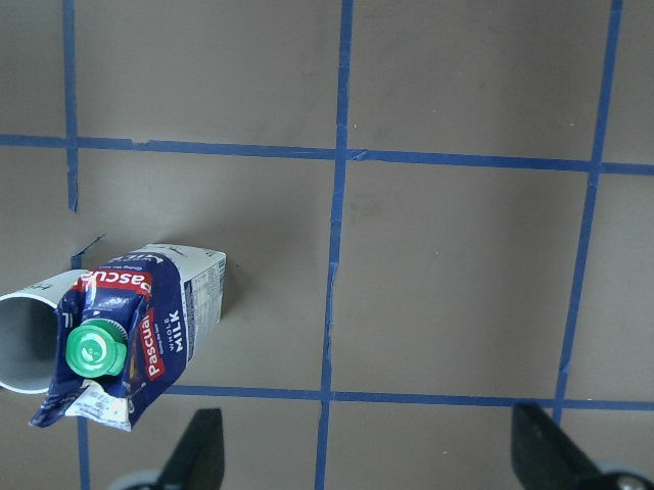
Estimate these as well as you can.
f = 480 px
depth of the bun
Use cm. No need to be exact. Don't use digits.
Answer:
no bun visible
